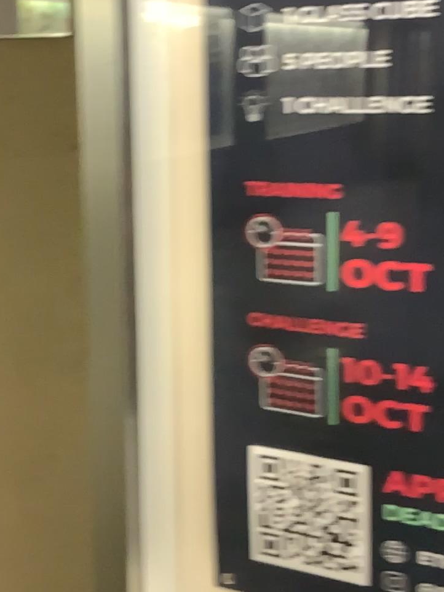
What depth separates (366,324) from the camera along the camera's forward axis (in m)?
1.08

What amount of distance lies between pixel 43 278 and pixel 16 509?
34cm

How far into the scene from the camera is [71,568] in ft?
4.51

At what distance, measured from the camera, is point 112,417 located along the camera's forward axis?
1107mm

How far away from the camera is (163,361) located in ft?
3.93

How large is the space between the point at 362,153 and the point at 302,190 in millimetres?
79

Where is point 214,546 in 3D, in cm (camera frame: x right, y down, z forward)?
(-1, 30, 122)

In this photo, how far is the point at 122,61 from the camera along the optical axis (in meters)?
1.01

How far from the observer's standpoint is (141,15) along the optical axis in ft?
3.35

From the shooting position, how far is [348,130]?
41.1 inches

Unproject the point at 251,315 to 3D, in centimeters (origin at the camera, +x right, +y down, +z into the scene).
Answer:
(3, 2, 114)

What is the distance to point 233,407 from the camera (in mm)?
1169

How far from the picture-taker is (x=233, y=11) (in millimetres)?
1067

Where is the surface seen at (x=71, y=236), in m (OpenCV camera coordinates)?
(-0.19, -0.07, 1.22)
